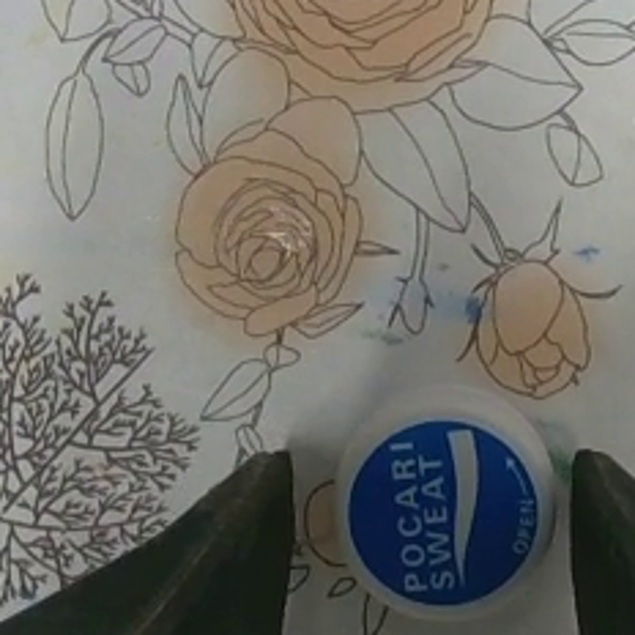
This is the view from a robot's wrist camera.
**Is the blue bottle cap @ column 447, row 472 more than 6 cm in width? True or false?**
False.

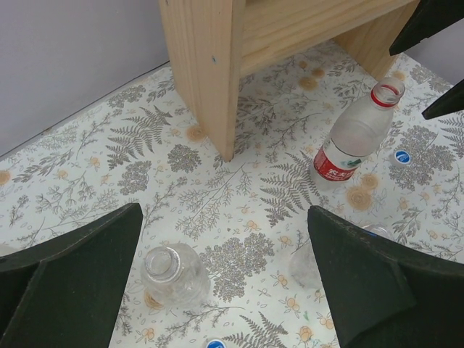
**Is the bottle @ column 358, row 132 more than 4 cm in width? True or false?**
True.

